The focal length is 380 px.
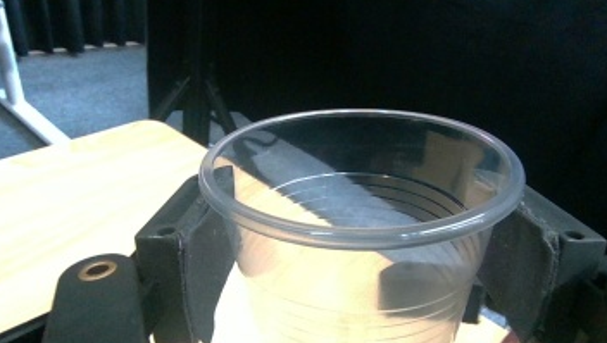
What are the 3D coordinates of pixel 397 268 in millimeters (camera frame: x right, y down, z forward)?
(17, 17, 65)

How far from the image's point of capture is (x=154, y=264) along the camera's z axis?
71 millimetres

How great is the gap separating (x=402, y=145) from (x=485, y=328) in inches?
11.07

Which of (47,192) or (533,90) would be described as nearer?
(47,192)

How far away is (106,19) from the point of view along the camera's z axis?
2114 mm

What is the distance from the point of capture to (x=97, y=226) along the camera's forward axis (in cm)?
32.7

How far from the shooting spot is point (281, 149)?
4.62 inches

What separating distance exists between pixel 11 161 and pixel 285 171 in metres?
0.38

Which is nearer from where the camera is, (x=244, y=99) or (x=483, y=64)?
(x=483, y=64)

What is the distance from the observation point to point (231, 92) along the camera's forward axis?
5.068ft

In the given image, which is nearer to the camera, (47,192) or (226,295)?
(226,295)

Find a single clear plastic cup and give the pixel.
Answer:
[362, 235]

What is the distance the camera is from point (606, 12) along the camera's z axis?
2.498 feet

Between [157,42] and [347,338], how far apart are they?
1.42 m

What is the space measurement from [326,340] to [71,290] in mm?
48

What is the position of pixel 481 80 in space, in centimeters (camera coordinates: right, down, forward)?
(45.4, -23.2, 94.0)

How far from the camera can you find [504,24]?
34.57 inches

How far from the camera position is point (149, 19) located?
124.8cm
